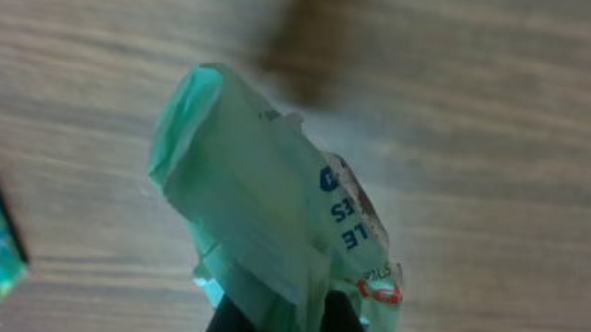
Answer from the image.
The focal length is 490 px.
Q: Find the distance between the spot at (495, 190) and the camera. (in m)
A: 0.226
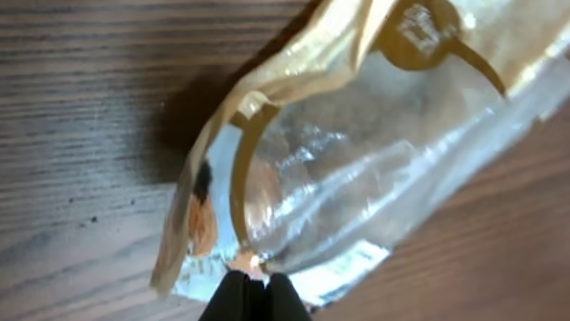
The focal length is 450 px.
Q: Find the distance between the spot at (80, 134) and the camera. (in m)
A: 0.136
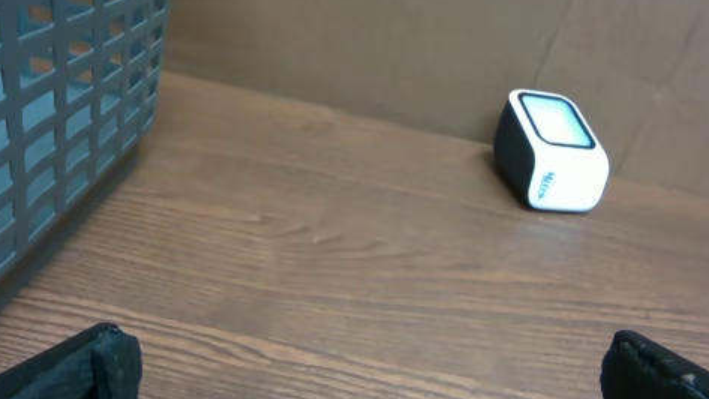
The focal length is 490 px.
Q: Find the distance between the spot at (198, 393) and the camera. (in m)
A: 0.266
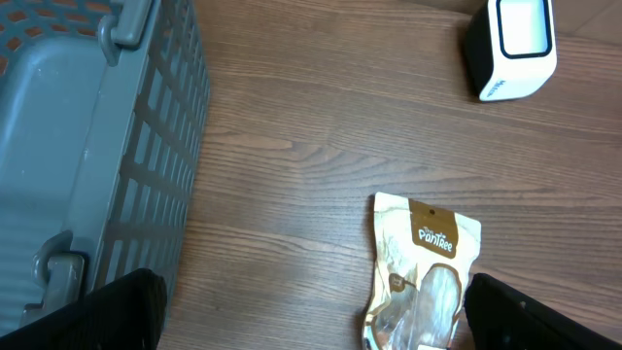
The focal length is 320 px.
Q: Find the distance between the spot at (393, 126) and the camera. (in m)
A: 0.435
